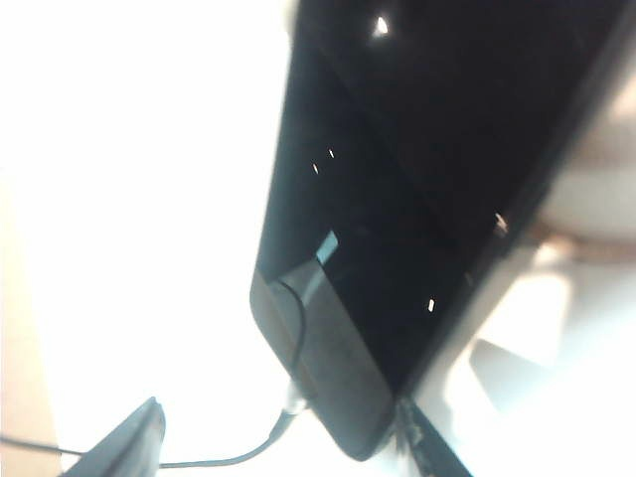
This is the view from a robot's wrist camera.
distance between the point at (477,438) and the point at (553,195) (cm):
9
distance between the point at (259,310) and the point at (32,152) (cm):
30
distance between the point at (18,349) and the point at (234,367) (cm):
25
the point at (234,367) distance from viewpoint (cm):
23
